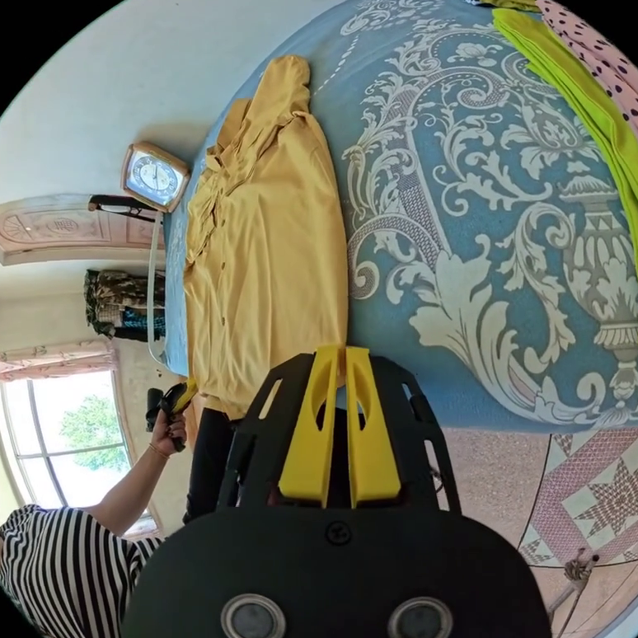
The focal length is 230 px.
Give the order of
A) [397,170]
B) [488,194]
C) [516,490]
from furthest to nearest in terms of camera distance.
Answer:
[516,490], [397,170], [488,194]

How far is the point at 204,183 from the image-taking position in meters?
0.625

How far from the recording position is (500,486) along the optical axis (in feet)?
1.535

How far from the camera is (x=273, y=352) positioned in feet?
0.957

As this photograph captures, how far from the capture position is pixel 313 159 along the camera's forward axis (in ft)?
0.780

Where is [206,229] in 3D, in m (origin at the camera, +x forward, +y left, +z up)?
(0.555, 0.295, 0.240)

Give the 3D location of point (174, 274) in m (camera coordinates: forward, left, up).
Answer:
(0.944, 0.657, 0.222)

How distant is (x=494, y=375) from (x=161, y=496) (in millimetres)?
4149

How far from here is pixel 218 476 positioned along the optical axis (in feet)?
1.314

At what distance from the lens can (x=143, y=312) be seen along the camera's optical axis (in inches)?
84.17

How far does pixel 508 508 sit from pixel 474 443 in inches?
11.58

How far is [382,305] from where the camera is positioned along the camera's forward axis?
0.183 m

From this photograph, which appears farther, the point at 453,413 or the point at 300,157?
the point at 300,157

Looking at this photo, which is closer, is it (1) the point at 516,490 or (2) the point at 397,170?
(2) the point at 397,170

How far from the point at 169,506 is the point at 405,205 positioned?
4.276 meters

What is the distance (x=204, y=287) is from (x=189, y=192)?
0.642m

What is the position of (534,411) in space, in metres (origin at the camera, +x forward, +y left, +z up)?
(0.096, -0.135, -0.053)

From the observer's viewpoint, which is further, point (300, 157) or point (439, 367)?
point (300, 157)

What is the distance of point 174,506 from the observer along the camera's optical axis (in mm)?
2359

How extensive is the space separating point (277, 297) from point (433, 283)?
193 millimetres

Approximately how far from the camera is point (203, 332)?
0.525m

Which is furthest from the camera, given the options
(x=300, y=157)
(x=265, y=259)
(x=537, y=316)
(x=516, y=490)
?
(x=516, y=490)
